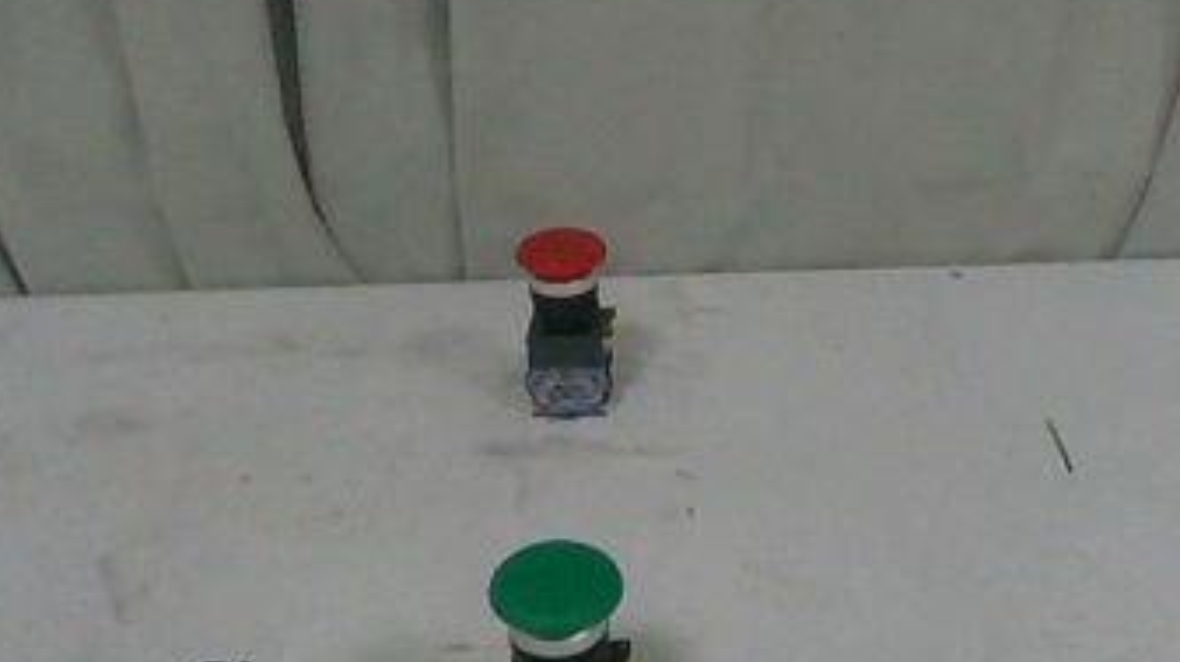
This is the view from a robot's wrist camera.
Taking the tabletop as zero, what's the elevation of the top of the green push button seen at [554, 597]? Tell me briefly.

It reaches 0.077 metres.

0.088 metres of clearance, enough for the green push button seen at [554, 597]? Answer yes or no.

yes

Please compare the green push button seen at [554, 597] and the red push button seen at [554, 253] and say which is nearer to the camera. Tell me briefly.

The green push button is closer.

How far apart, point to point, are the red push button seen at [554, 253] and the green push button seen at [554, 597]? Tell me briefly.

About 0.220 metres.

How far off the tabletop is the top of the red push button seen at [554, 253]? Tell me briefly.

Its top is 0.075 metres up.

